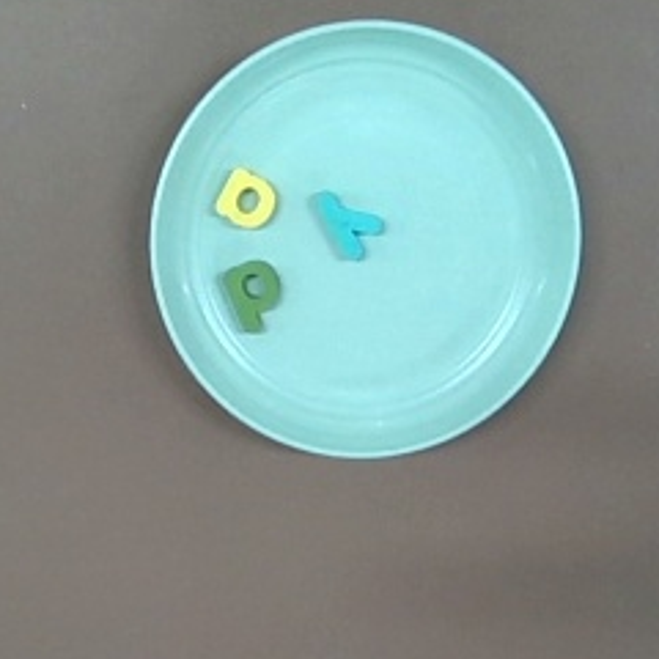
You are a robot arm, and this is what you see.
The plate at x=377, y=341 — how wide is it in reality? Report lengths in cm. Tell me briefly. -> Probably around 20 cm.
What's the camera depth reading for the plate at x=377, y=341? Report lengths in cm. Answer in a sentence. -> The plate at x=377, y=341 sits about 52 cm away.
